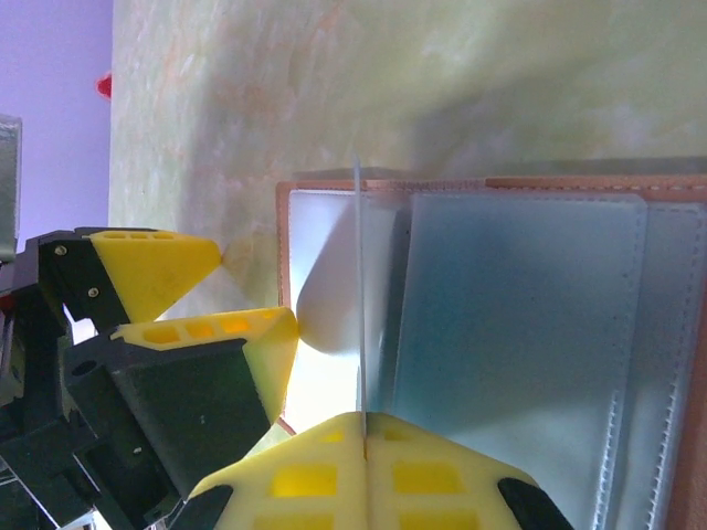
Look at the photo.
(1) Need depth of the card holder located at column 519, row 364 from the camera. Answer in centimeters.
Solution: Looks like 9.9 centimeters.
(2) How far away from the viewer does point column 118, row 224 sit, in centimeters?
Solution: 48.9 centimeters.
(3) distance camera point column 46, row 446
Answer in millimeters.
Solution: It's roughly 121 millimeters from the lens.
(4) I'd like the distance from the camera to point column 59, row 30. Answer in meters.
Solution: That's 0.544 meters.
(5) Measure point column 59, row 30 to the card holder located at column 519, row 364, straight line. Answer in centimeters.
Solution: approx 69.0 centimeters
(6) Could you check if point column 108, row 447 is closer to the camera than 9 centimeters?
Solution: no
